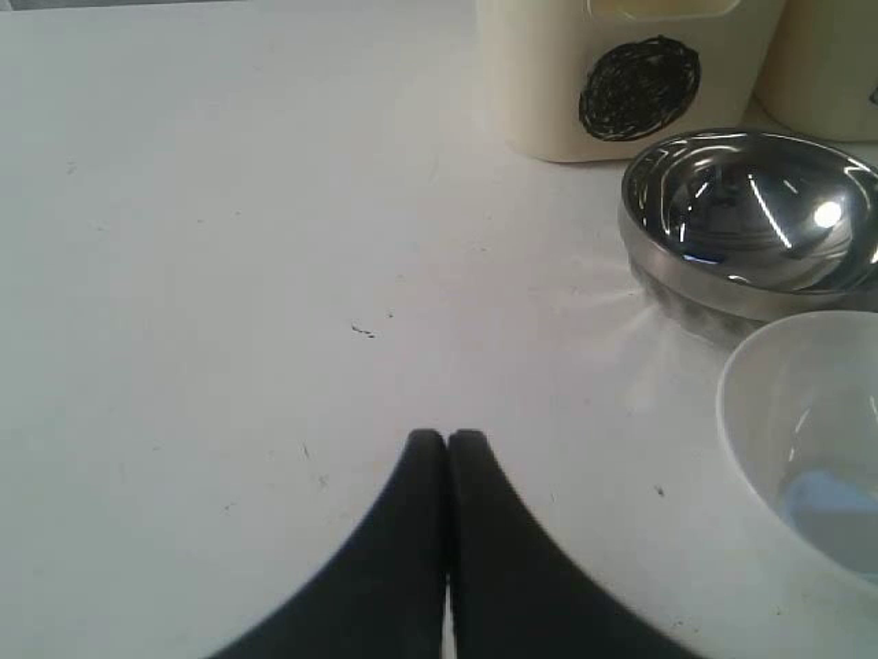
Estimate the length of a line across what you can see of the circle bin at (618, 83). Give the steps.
True size ≈ 14.6 cm
Edge pixels: (486, 81), (755, 81)
Apparent size = 755 - 486 = 269 px
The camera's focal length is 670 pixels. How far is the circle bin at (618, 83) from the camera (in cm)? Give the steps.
Depth = focal length * true size / apparent size = 670 * 14.6 / 269 = 36.4 cm
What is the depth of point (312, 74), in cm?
51.4
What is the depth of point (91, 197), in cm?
38.4
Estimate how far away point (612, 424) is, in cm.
26.0
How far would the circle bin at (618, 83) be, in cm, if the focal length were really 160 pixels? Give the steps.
Depth = focal length * true size / apparent size = 160 * 14.6 / 269 = 8.7 cm
